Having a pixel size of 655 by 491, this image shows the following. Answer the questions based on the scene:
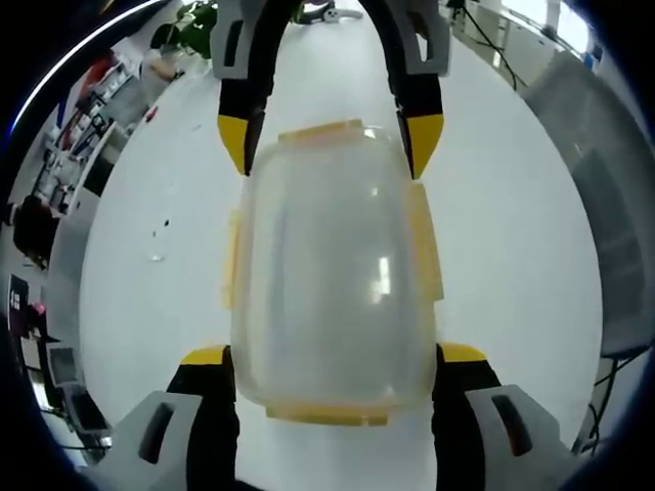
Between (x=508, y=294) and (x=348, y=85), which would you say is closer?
(x=508, y=294)

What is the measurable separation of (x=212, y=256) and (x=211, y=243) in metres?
0.02

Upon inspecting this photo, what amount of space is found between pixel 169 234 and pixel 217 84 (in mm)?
439

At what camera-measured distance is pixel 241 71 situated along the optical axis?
74mm

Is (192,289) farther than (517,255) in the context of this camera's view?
Yes

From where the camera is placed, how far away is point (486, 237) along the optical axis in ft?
0.54

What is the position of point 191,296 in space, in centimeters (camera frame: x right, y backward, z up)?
(-16.2, -20.8, -5.6)

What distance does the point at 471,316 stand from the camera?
14.8 cm

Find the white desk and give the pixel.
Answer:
(532,266)

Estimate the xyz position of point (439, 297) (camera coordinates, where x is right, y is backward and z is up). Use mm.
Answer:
(87, -159, -41)

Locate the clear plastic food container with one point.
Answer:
(330, 271)

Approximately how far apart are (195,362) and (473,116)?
0.36 m

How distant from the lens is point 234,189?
23.8 centimetres

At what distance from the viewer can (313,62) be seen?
0.31 meters

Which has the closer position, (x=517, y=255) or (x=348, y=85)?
(x=517, y=255)

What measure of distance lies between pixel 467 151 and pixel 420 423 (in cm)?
27.3

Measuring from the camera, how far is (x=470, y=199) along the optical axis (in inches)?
6.97

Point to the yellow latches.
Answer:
(423, 239)

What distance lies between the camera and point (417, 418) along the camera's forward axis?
0.13 meters

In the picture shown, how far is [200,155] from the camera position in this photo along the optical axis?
0.932ft
